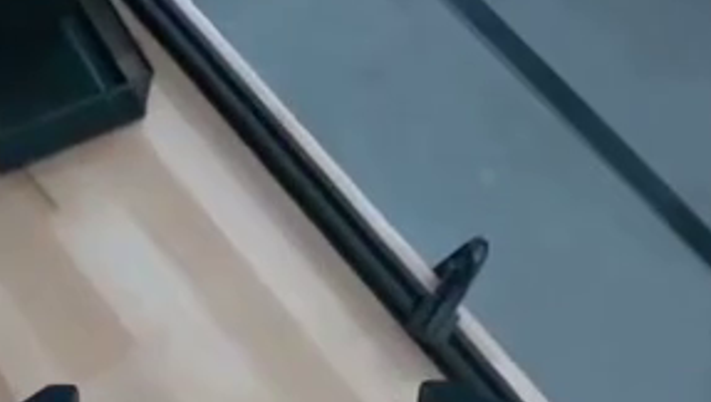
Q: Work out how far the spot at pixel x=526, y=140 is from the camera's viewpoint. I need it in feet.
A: 5.7
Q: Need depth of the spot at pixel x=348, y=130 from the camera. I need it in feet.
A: 5.2
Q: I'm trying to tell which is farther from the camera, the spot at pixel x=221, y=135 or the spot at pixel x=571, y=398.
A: spot at pixel x=571, y=398
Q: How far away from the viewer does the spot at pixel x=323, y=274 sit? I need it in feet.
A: 1.7
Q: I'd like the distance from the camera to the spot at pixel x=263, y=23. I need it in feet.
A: 5.4
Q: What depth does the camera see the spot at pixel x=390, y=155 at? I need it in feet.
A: 5.3
